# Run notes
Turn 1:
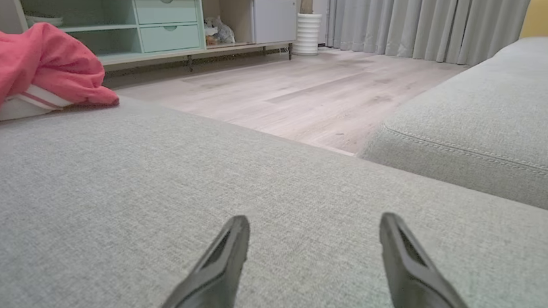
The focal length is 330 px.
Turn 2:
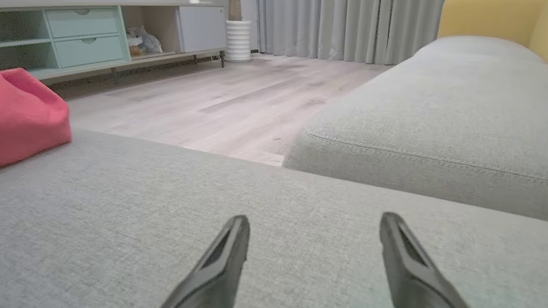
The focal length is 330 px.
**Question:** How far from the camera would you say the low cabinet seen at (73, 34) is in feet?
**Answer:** I'd estimate 6.5 ft.

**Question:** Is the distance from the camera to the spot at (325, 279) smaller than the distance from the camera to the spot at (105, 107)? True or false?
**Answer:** true

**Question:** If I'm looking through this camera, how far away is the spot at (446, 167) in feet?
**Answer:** Somewhere near 1.2 ft.

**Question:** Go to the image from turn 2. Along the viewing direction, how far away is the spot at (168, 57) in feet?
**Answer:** Estimated at 8.4 ft.

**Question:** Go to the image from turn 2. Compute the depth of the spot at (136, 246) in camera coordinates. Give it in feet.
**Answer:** It's roughly 0.5 ft from the lens.

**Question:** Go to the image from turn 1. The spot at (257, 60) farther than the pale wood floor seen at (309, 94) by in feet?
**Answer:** 3.4 ft, approximately.

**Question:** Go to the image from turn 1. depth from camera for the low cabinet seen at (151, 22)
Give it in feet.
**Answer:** It's 6.8 ft away.

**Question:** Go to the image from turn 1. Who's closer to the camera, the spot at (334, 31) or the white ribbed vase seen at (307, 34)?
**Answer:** The white ribbed vase seen at (307, 34), I think.

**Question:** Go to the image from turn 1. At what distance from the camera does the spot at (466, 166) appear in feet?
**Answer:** It's about 1.2 ft away.

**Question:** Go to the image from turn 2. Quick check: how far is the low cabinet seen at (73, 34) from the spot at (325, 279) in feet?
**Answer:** roughly 7.5 ft

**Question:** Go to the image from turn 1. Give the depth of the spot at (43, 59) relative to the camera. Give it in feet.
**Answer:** I'd say 1.1 ft.

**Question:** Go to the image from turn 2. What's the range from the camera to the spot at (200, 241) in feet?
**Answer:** Looks like 0.5 ft.

